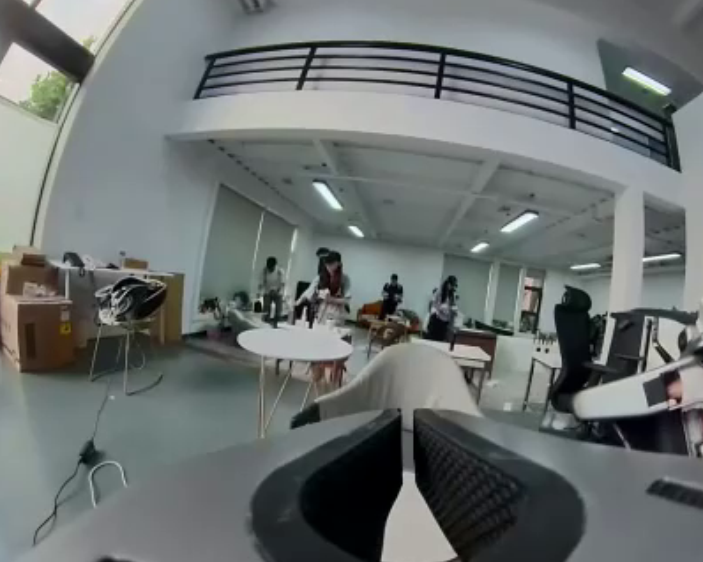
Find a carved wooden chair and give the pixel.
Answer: I can't spot any carved wooden chair.
